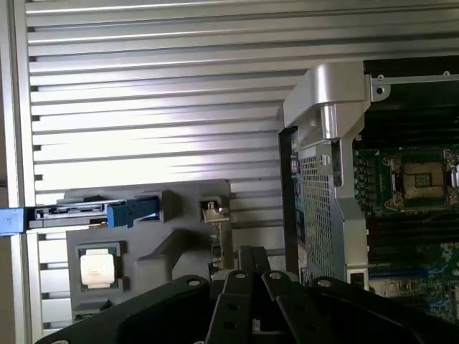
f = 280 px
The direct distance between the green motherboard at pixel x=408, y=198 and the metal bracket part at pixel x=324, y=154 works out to two hundred five millimetres.
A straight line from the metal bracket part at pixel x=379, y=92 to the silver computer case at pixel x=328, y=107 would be forty millimetres long.
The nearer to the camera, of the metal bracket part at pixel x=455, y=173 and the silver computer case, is the silver computer case.
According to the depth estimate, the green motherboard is three hundred sixty millimetres from the camera.
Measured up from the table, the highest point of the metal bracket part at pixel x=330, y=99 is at one hundred sixty-nine millimetres.
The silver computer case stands one hundred sixty-nine millimetres high.
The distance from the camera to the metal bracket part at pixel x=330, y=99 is two hundred ten millimetres.
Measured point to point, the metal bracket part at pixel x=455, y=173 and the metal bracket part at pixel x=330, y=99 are two hundred sixty-two millimetres apart.
